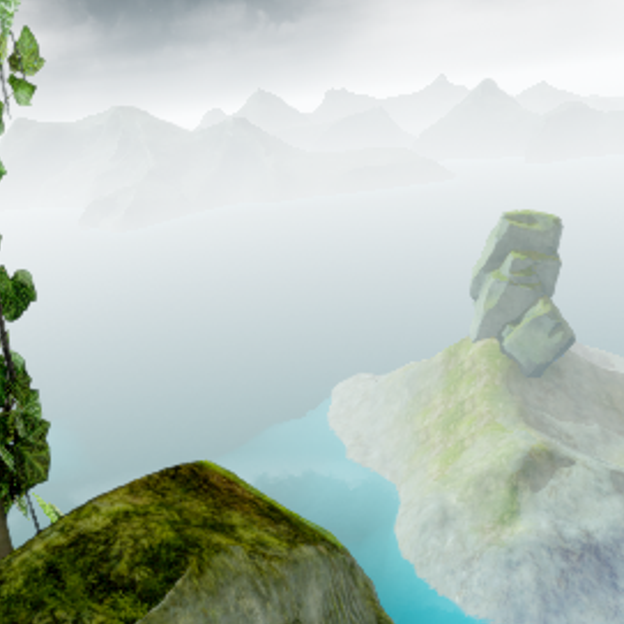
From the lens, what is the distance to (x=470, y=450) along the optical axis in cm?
7700

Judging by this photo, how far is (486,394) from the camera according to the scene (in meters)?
81.8

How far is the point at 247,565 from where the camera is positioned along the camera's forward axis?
145 cm

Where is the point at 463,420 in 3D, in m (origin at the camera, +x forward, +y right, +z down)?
(81.58, 15.59, 11.15)

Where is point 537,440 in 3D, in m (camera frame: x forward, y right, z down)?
(72.49, 20.53, 11.69)

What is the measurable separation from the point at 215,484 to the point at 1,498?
811 millimetres

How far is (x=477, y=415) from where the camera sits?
80.5 m

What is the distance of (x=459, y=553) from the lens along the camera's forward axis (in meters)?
66.5

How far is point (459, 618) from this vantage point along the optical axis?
62898mm

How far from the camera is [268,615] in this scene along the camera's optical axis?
4.69 ft

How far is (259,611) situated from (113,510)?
35cm

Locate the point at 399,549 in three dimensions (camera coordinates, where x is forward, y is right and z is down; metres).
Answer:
(71.67, 7.62, 21.75)

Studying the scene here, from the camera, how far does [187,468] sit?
1897mm

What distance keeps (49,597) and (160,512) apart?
13.2 inches

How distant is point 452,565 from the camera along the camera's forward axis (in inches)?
2600
